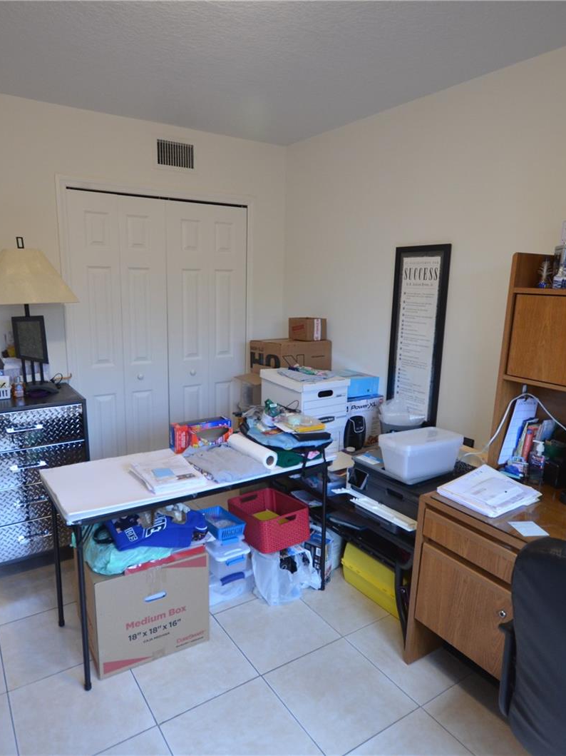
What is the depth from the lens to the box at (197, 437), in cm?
236.5
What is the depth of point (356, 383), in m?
2.71
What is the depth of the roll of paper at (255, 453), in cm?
224.6
